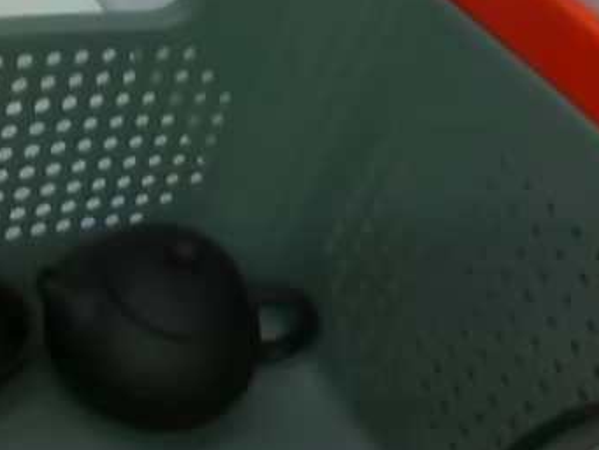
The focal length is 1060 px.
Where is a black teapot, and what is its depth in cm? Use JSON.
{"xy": [158, 343], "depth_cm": 36.2}
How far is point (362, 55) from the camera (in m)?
0.364
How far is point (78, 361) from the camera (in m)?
0.366
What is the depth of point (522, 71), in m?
0.323
